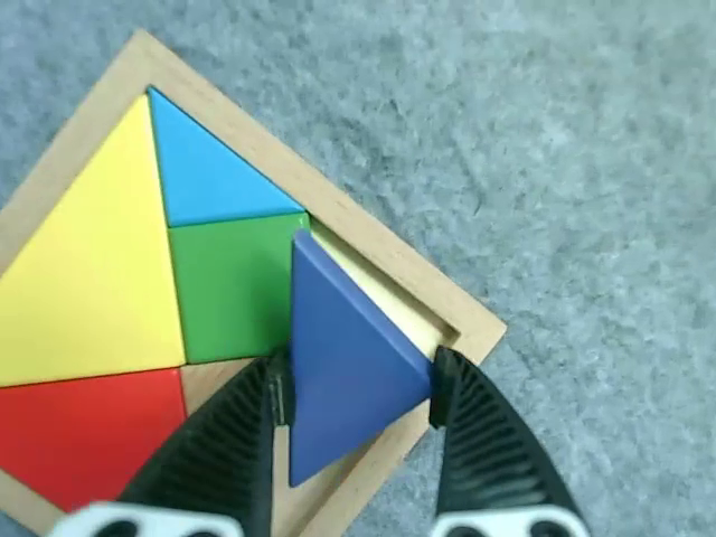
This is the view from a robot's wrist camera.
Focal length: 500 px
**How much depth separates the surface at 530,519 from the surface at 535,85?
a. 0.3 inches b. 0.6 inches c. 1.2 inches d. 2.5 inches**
d

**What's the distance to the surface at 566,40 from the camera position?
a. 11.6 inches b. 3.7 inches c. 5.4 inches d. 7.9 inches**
c

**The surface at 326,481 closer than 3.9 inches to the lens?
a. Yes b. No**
b

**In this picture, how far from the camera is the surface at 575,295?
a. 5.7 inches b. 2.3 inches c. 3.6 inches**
a

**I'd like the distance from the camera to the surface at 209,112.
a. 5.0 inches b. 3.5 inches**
a

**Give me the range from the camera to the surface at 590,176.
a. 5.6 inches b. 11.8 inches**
a

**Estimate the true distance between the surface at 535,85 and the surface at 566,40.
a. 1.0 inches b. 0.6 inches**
b

